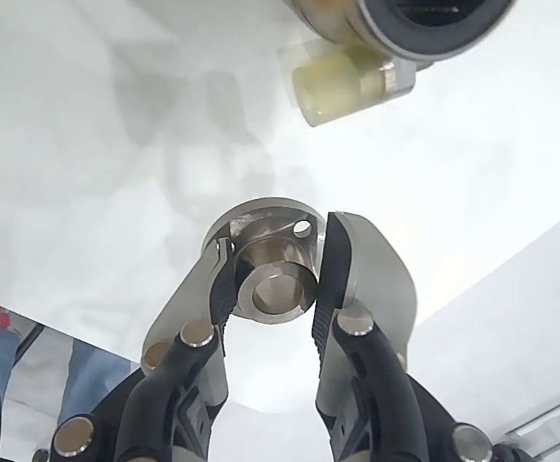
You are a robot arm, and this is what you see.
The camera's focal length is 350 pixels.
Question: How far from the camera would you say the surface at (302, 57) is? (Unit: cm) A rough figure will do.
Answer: 16 cm.

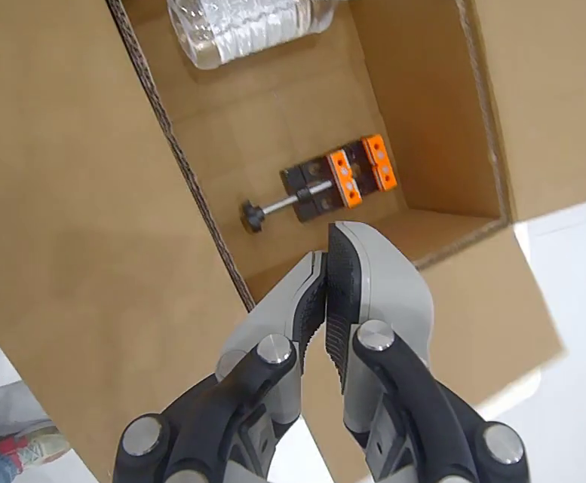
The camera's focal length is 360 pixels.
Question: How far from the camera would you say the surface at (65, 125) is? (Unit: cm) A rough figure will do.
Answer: 20 cm.

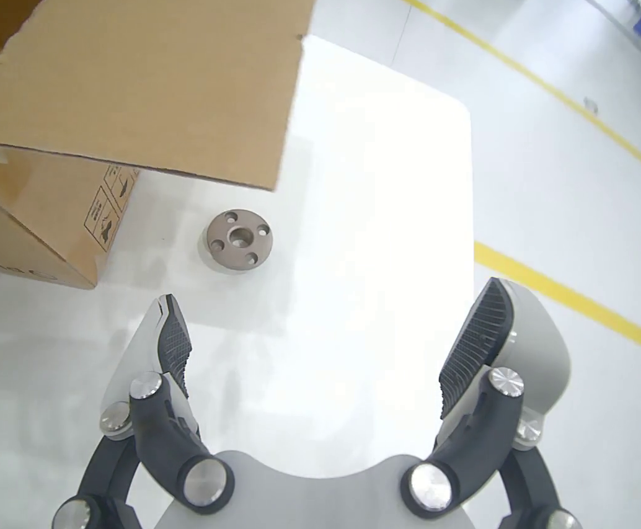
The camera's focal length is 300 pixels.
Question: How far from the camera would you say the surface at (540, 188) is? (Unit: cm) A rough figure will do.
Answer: 146 cm.

